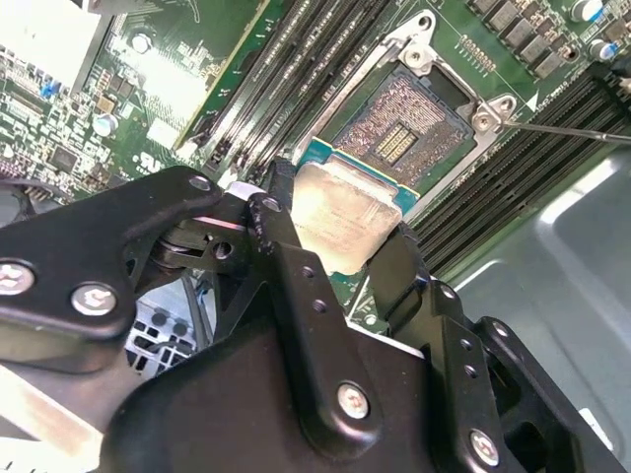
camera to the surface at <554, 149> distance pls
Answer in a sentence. In camera coordinates, the surface at <554, 149> has a depth of 19.5 centimetres.
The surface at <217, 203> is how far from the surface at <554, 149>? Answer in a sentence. The surface at <554, 149> and the surface at <217, 203> are 17.6 centimetres apart.
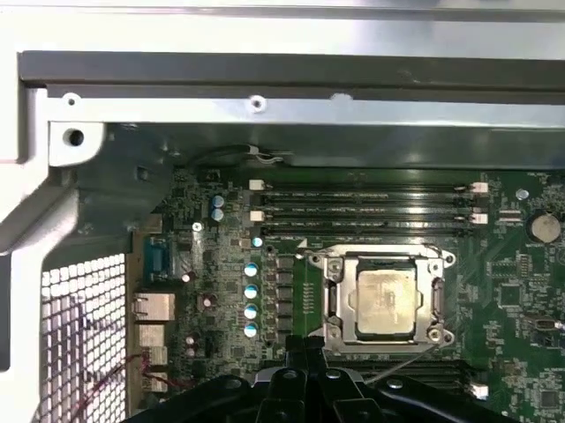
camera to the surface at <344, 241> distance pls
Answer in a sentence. In camera coordinates, the surface at <344, 241> has a depth of 24.3 centimetres.
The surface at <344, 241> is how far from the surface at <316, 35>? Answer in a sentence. The surface at <316, 35> and the surface at <344, 241> are 16.0 centimetres apart.
